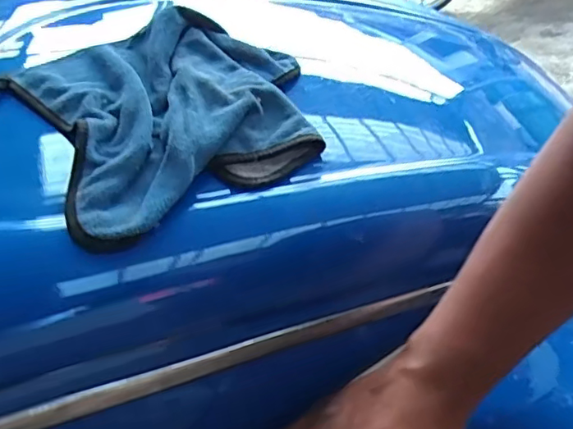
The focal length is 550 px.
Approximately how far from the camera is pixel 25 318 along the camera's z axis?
0.410 m

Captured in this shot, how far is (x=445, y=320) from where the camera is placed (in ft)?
1.316

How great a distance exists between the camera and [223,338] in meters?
0.420

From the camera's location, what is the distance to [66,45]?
0.859 meters

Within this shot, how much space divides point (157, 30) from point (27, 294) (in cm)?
28.2

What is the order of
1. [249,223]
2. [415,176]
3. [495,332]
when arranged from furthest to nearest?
[415,176]
[249,223]
[495,332]

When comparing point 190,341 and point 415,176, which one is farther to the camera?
point 415,176

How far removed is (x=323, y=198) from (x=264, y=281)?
9.6cm

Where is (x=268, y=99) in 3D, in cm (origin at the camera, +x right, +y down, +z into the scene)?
(-1.7, -10.6, 50.6)

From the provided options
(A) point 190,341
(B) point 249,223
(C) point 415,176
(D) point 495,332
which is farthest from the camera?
(C) point 415,176

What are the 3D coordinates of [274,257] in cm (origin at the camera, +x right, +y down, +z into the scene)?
(-1.0, 3.6, 46.4)

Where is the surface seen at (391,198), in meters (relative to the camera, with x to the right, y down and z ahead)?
(0.099, -0.015, 0.519)

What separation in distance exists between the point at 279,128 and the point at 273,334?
18.1 cm

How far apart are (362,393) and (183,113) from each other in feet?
0.883

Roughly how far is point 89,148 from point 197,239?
115 millimetres

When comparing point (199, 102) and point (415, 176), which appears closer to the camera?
point (199, 102)

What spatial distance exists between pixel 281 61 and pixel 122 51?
16.6cm

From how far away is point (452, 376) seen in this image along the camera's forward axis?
0.379 metres

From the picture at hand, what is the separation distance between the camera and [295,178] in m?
0.467

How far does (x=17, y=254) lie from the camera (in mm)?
460

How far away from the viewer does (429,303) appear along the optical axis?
0.493 m

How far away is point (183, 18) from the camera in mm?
569

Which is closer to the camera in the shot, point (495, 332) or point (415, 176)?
point (495, 332)
